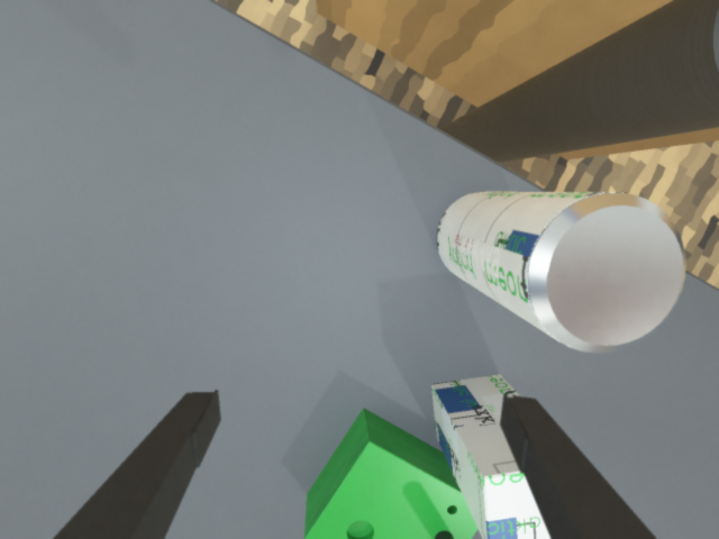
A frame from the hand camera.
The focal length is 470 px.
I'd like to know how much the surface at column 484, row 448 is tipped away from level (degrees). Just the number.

90

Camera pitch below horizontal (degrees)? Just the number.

80

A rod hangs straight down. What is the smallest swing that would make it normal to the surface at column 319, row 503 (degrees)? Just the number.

90

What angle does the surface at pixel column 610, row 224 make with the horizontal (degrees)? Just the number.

0

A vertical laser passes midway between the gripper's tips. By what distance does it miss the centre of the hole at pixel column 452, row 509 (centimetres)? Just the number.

13.8

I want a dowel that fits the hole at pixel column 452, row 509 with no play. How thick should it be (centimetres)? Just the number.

0.6

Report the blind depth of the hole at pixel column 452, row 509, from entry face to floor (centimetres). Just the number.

0.6

